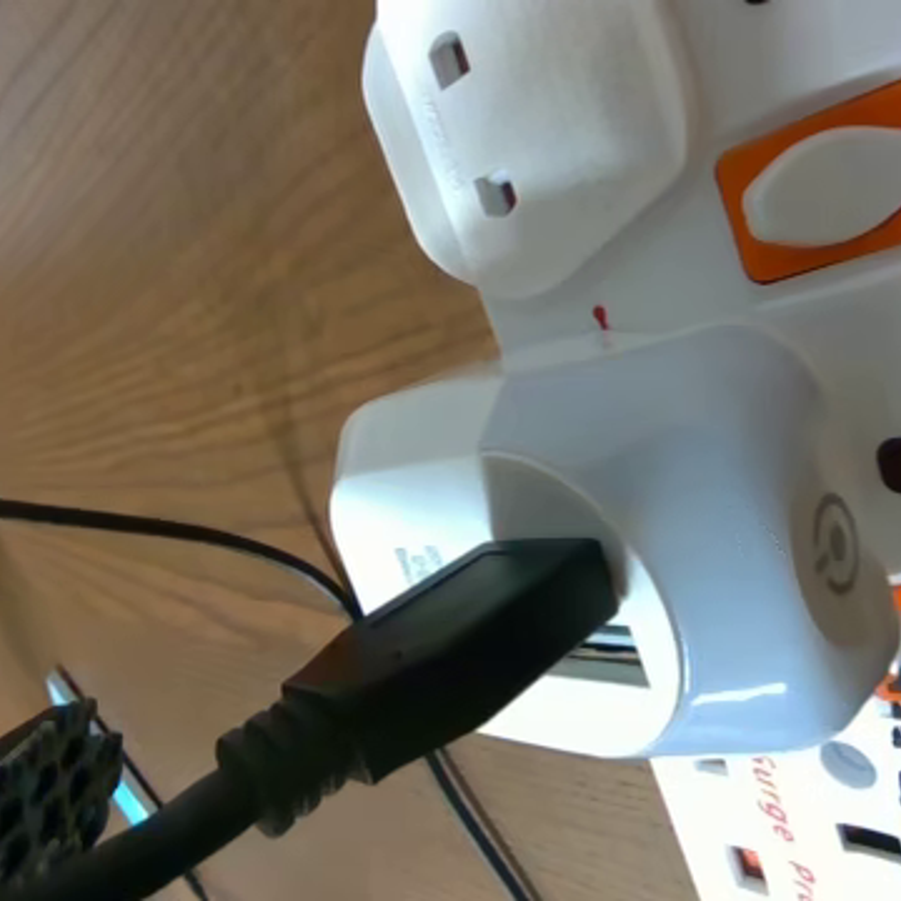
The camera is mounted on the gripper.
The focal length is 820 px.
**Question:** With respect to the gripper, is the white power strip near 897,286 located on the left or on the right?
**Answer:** Right.

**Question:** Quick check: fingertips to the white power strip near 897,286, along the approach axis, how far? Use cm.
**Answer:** 1.4 centimetres.

